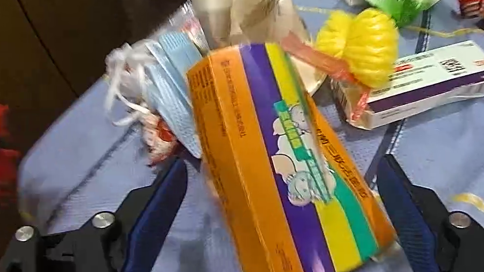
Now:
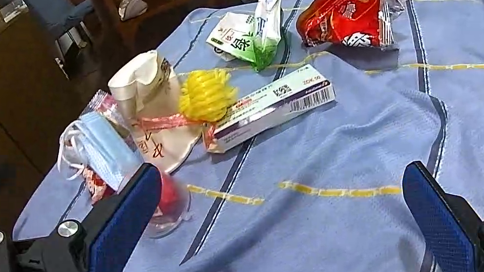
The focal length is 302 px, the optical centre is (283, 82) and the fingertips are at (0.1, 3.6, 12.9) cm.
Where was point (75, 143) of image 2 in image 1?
[142, 73]
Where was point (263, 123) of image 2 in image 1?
[430, 102]
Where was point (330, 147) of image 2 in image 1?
out of view
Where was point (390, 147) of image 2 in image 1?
out of view
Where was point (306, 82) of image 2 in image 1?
[478, 63]
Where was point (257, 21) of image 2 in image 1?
out of view
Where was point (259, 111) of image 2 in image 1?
[429, 85]
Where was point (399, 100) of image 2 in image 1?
out of view
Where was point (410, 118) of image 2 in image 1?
out of view
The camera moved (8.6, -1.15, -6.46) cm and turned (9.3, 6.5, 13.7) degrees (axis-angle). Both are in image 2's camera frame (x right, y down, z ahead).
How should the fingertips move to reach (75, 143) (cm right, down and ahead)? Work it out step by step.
Match in image 1: (142, 73)
Lens distortion: too large to triangulate
Depth ≈ 21.6 cm
Right of the camera ≈ -18.3 cm
Down from the camera ≈ 5.4 cm
Offset = (right, down, depth) - fingertips = (-18.3, 5.4, 21.6) - (0.1, 3.6, 12.9) = (-18.4, 1.8, 8.7) cm
Between the fingers? no
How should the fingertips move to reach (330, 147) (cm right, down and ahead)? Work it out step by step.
Match in image 1: out of view, so can't triangulate
Depth ≈ 20.6 cm
Right of the camera ≈ 3.3 cm
Down from the camera ≈ 4.6 cm
Offset = (right, down, depth) - fingertips = (3.3, 4.6, 20.6) - (0.1, 3.6, 12.9) = (3.2, 1.0, 7.7) cm
Between the fingers? no
